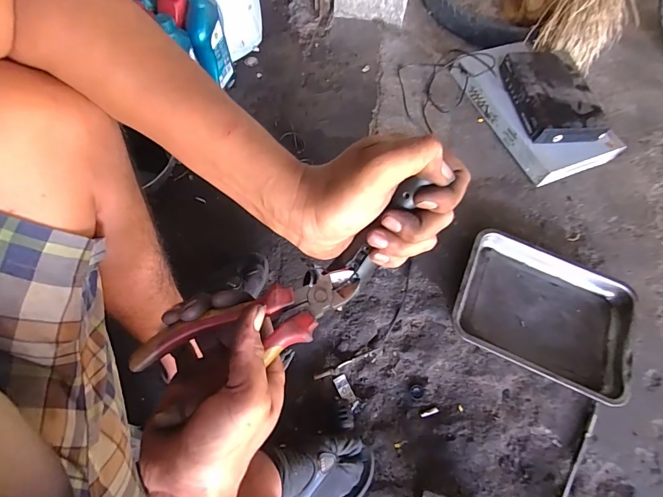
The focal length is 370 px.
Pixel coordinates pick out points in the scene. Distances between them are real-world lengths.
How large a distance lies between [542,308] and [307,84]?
2.655ft

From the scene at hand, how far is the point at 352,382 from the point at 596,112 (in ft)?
2.822

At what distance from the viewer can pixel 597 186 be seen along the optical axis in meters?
0.950

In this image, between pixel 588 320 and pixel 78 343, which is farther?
pixel 588 320

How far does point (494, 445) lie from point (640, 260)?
561 mm

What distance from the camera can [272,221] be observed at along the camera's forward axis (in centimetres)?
27.8

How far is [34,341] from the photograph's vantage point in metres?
0.298

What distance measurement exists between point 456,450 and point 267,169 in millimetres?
646

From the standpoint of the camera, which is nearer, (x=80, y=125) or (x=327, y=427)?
(x=80, y=125)

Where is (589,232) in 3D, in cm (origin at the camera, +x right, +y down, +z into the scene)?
(61.4, -3.9, 89.2)

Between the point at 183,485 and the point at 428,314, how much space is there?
621 mm

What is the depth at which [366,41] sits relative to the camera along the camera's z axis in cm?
110.0

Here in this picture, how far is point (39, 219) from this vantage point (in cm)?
27.8

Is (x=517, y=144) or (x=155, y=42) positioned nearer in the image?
(x=155, y=42)

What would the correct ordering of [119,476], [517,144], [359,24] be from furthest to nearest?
[359,24]
[517,144]
[119,476]

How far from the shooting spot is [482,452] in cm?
67.6

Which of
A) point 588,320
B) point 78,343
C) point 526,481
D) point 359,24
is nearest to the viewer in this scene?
point 78,343

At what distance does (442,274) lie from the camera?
0.818 m

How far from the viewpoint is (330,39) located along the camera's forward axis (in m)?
1.095

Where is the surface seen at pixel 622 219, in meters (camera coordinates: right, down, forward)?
(0.709, -0.071, 0.910)

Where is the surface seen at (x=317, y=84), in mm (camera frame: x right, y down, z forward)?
(-38, -452, 1027)

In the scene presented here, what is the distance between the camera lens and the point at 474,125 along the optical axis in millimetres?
1013

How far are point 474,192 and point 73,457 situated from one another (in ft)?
2.909
